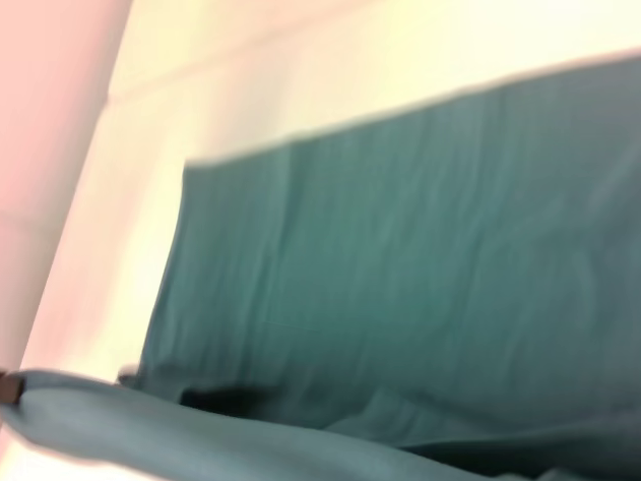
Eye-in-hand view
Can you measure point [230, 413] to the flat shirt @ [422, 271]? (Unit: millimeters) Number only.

202

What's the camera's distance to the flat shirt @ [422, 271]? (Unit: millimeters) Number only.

407

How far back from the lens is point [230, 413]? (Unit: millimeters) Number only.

494

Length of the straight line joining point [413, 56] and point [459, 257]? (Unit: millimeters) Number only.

178

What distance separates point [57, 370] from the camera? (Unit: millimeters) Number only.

783

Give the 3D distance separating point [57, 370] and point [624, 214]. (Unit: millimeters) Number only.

694

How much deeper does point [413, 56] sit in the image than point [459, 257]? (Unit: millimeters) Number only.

89

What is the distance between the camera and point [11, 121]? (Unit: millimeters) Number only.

929

